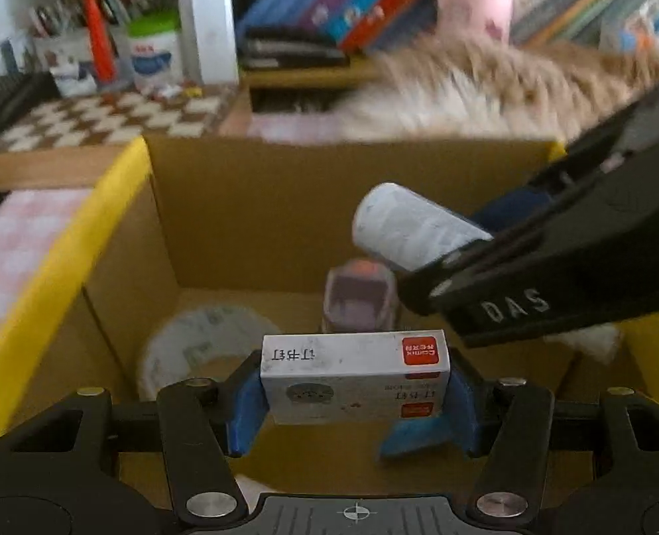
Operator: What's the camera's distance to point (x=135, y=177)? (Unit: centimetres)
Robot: The depth is 24.8 centimetres.
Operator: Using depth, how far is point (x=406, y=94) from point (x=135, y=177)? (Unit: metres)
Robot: My estimate is 0.246 metres.
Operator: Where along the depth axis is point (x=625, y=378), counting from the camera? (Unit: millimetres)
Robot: Maybe 162 millimetres.
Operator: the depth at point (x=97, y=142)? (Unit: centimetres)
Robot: It's roughly 41.3 centimetres from the lens.
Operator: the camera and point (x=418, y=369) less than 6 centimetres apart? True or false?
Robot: false
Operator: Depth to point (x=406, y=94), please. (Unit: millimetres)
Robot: 398 millimetres from the camera.
